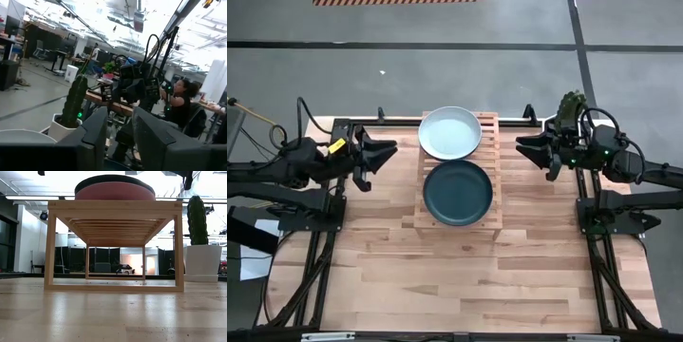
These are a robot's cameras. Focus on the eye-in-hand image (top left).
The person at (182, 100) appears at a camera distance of 2.24 m.
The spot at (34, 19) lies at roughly 5.40 m from the camera.
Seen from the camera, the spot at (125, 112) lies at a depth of 1.64 m.
